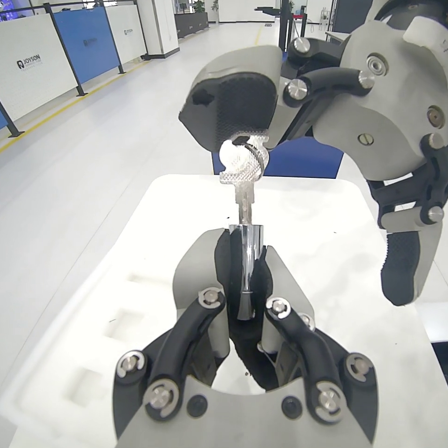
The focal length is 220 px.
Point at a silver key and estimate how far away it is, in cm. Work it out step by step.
Location: (245, 163)
Edge pixels: (243, 144), (245, 223)
Size in pixels = √((245 − 243)² + (223 − 144)²) = 79 px
Real size ≈ 3.8 cm
Distance from the camera = focal length × real size ÷ size in pixels = 220 × 3.8 ÷ 79 = 10.6 cm
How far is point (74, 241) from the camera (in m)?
1.31
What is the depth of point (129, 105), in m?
2.91
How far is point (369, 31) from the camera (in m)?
0.10
